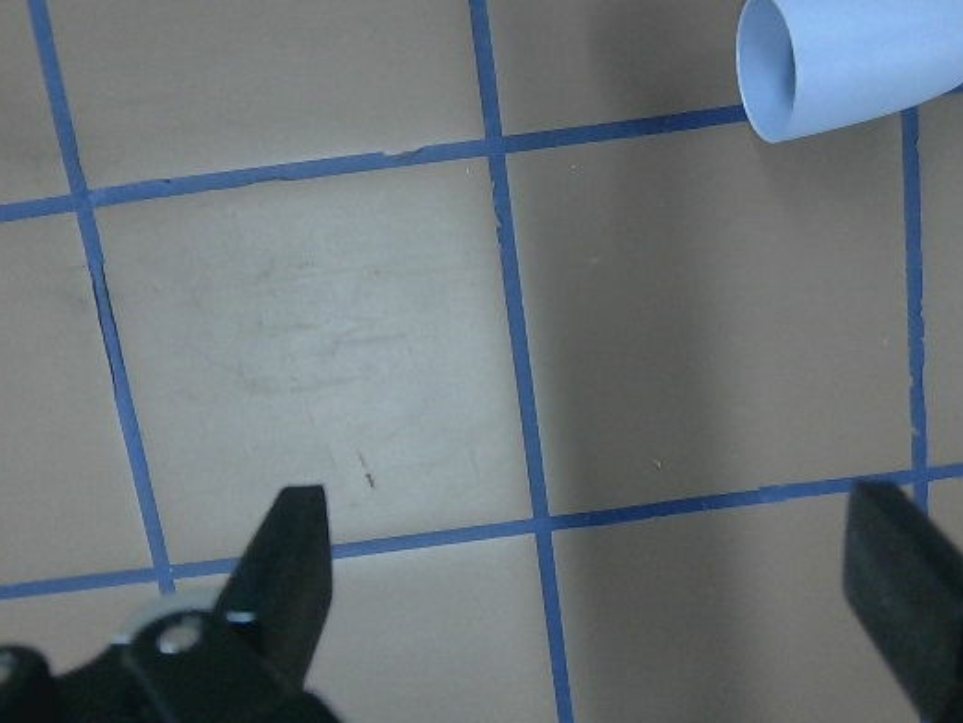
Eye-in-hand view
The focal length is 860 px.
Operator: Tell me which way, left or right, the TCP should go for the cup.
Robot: From what I can see, right.
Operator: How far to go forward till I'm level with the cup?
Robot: Roughly 0.284 m ahead of the tips.
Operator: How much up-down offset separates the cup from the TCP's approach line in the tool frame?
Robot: You need 0.096 m up.
